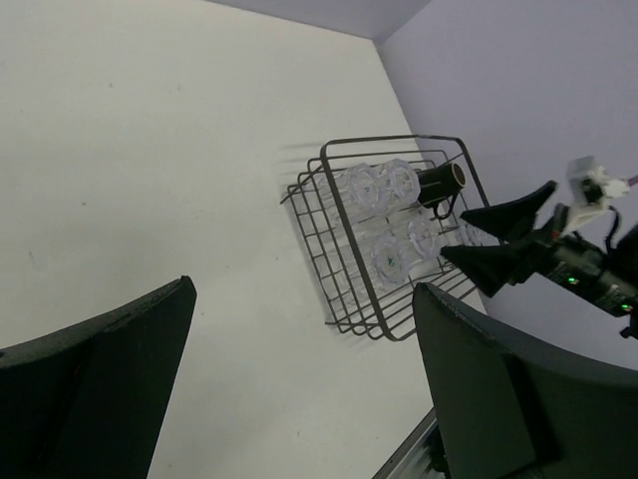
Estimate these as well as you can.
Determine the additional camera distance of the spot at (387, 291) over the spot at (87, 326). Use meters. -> 0.533 m.
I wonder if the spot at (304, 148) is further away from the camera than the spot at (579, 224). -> Yes.
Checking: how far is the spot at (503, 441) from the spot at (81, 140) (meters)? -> 0.438 m.
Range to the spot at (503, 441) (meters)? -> 0.078 m.
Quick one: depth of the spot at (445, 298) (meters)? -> 0.121 m.
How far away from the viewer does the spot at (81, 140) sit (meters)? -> 0.388 m.
